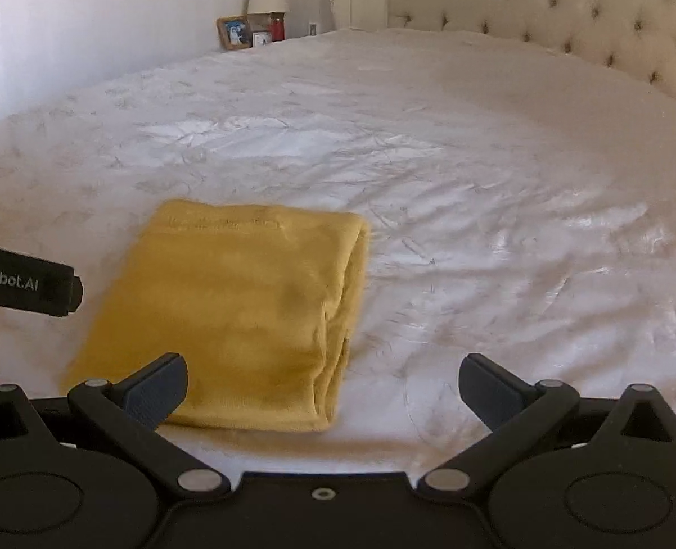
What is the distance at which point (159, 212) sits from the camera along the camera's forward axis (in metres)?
0.377

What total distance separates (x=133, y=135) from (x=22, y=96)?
3.247ft

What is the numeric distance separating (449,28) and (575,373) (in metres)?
1.358

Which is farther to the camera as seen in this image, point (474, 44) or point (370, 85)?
point (474, 44)

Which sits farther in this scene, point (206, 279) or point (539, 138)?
point (539, 138)

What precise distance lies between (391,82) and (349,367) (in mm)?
796

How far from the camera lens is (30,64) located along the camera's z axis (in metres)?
1.035

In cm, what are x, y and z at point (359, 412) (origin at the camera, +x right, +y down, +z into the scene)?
(1.4, 8.7, 25.4)

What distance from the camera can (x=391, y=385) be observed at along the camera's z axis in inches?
10.70

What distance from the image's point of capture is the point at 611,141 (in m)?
0.658

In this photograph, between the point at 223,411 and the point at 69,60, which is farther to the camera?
the point at 69,60

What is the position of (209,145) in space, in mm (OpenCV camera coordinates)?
(-189, -190, 576)

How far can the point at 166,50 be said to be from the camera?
1.455m

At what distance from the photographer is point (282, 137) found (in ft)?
1.978

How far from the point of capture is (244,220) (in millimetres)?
372

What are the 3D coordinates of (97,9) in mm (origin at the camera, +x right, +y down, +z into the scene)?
(-894, -983, 1129)

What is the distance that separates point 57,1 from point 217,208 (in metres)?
1.399

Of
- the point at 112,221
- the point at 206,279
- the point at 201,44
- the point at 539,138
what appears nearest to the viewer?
the point at 206,279

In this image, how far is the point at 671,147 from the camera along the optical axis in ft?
2.058

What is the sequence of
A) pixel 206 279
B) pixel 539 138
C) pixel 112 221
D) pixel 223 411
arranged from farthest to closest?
pixel 539 138, pixel 112 221, pixel 206 279, pixel 223 411

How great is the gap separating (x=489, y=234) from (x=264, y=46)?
1013 millimetres

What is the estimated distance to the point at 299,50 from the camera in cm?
109.8

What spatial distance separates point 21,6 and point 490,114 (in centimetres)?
152.4
